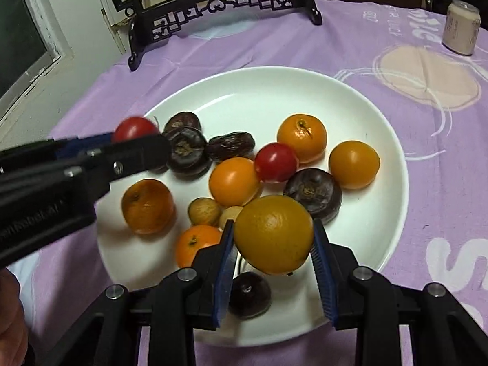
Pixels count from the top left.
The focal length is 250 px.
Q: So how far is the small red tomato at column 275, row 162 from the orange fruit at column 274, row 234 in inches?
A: 3.0 inches
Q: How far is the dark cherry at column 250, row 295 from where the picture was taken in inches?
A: 5.0 inches
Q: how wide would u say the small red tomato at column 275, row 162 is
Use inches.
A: 1.2 inches
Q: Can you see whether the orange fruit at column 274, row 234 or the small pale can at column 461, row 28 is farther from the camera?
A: The small pale can
